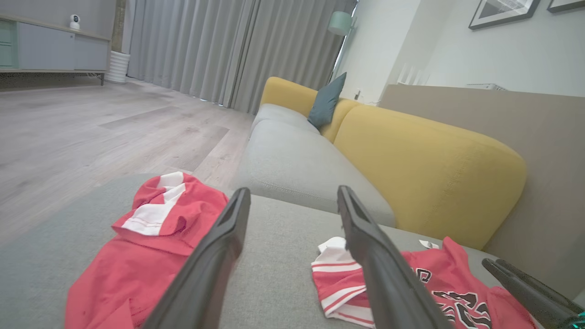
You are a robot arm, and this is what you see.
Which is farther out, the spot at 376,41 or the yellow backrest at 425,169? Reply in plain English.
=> The spot at 376,41 is more distant.
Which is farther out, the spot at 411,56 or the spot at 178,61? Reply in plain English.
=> The spot at 178,61 is more distant.
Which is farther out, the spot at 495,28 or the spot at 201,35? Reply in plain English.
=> The spot at 201,35 is more distant.
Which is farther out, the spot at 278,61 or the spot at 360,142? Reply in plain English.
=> The spot at 278,61 is more distant.
